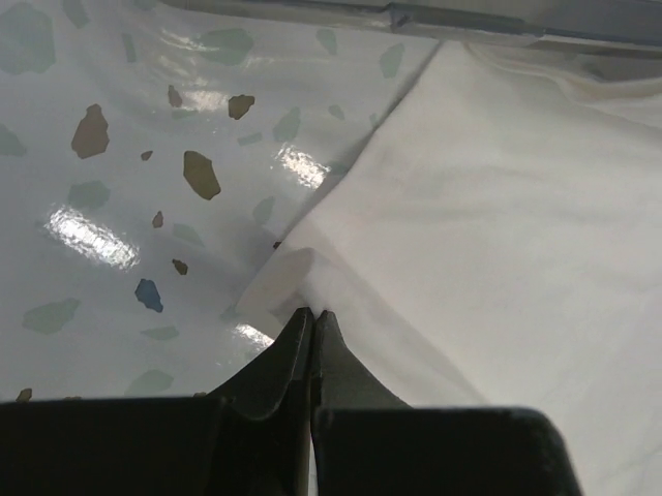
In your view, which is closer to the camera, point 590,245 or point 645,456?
point 590,245

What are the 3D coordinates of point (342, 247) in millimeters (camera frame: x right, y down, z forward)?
(2, -2, 191)

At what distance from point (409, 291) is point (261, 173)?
94 millimetres

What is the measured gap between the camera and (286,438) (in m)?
0.053

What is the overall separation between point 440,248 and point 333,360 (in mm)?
127

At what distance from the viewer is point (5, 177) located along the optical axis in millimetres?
148

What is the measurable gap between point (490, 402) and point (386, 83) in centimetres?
18.7

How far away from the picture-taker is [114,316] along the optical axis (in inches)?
6.61

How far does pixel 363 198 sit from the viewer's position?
0.189 metres

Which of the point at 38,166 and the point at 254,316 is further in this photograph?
the point at 254,316

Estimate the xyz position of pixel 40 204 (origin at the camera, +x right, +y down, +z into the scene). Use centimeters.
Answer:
(-11.4, -1.8, 15.3)

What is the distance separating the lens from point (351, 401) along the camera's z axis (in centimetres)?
7.2

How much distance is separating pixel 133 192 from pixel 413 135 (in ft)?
0.412

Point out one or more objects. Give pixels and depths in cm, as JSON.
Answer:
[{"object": "shirt", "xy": [497, 227], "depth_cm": 21.5}]

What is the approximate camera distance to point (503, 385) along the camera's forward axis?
23.7 cm

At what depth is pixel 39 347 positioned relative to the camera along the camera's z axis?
0.531 feet

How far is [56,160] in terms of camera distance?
5.96 inches
